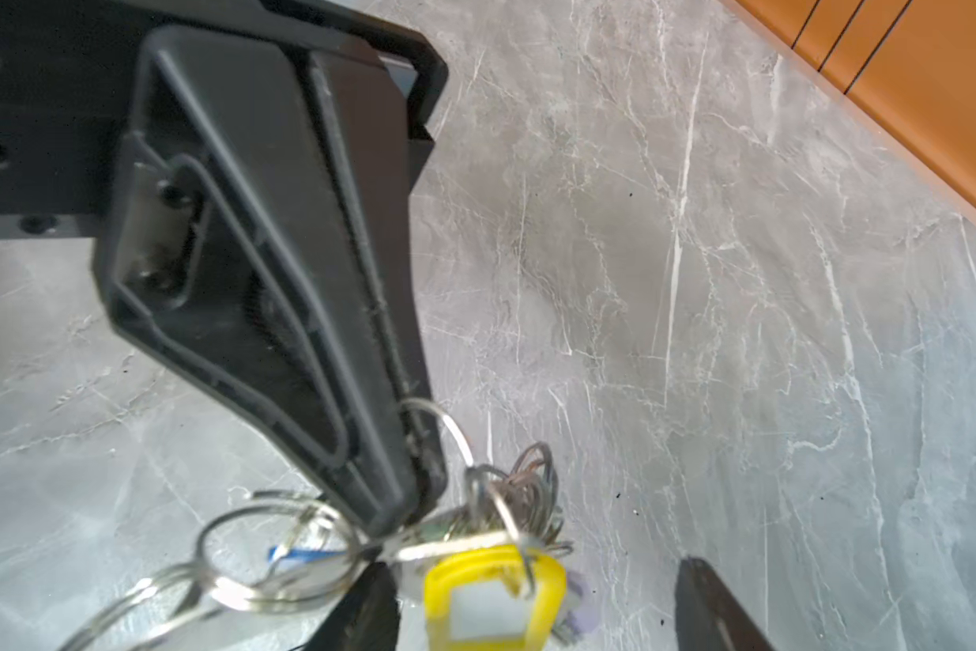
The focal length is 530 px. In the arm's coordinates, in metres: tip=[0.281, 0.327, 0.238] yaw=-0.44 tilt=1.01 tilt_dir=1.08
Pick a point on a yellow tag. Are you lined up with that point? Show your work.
Yellow tag: at (487, 624)
Going straight down, the gripper lands at: (529, 585)
Gap right in the picture ≈ -0.008 m
Gap up in the picture ≈ -0.005 m
Picture right, in the arm's axes = (cos(yaw), sin(yaw)) = (cos(-0.44), sin(-0.44)) = (0.905, -0.426)
Picture up, in the arm's axes = (-sin(yaw), cos(yaw)) = (0.426, 0.905)
Move = gap right × picture right + gap up × picture up = -0.008 × (0.905, -0.426) + (-0.005) × (0.426, 0.905) = (-0.009, -0.001) m
New position = tip + move = (0.281, 0.327) + (-0.009, -0.001) = (0.272, 0.326) m
Length of the move = √((-0.009)² + (-0.001)²) = 0.009 m
Lined up (within 0.02 m)? 0.009 < 0.02, so yes
